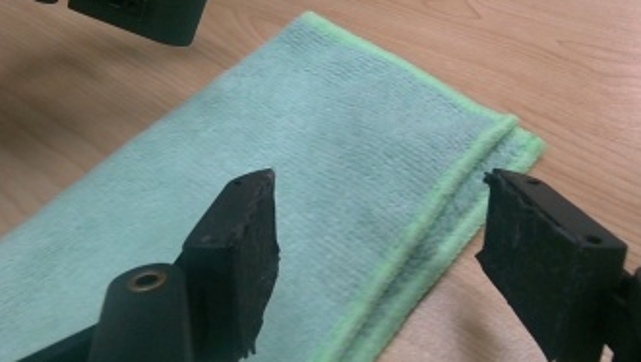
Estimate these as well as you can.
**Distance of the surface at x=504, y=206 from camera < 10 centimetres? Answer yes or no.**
Yes

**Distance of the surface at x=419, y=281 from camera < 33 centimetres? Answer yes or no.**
Yes

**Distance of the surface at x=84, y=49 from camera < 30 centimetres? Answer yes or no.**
Yes

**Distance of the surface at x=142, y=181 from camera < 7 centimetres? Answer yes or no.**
No

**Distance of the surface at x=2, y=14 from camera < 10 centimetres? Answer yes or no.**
No

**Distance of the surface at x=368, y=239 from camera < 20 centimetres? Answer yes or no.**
Yes

